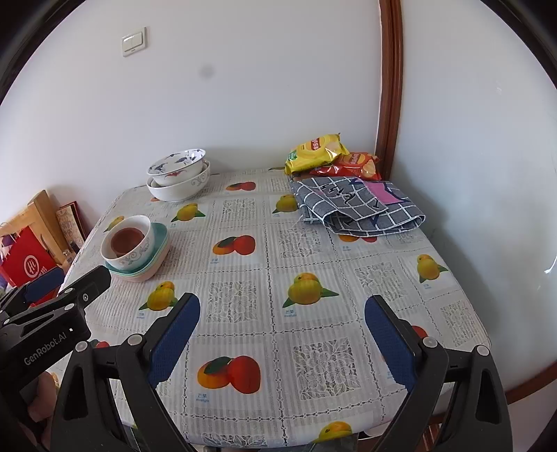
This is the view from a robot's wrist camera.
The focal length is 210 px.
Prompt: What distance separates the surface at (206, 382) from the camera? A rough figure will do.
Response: About 22 centimeters

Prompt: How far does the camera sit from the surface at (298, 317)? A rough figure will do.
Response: About 29 centimeters

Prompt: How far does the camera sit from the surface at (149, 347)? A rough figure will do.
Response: About 6 centimeters

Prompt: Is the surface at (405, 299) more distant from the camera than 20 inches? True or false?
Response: False

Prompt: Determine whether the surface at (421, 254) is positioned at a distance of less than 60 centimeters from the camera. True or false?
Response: True

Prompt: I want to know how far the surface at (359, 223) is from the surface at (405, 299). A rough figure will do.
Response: About 18 centimeters

